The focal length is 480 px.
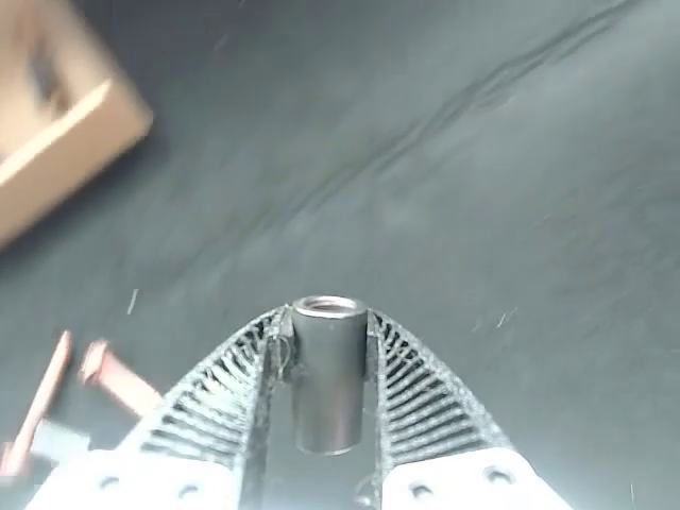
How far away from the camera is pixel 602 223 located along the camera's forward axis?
9.36 inches

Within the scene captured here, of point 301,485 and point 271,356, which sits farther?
point 301,485

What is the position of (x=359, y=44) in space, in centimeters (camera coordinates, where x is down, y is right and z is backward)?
(-12.7, 1.6, -30.3)

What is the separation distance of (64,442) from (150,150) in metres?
0.180

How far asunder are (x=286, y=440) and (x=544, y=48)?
255mm

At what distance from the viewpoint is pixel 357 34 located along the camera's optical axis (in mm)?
305

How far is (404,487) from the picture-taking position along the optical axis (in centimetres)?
7.6

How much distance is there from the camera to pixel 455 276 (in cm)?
24.8

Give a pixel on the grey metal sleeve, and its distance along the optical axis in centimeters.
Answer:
(328, 384), 12.2 centimeters

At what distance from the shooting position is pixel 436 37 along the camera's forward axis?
11.51 inches

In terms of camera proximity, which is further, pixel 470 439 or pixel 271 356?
pixel 271 356

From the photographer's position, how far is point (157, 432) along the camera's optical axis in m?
0.086

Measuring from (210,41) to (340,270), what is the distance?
0.608ft

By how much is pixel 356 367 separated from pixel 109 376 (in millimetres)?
203

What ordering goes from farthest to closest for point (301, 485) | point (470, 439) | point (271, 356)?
point (301, 485) > point (271, 356) > point (470, 439)

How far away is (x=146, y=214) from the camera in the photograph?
303mm

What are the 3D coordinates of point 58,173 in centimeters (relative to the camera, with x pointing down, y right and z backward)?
(-4.4, -16.5, -29.0)

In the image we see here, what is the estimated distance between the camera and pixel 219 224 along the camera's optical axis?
29.0 centimetres
